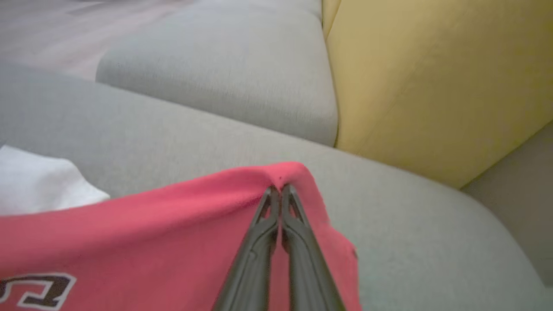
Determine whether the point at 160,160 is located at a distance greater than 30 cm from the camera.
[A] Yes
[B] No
[B]
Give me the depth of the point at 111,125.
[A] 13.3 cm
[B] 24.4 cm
[B]
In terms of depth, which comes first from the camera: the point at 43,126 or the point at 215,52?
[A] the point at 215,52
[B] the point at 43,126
[B]
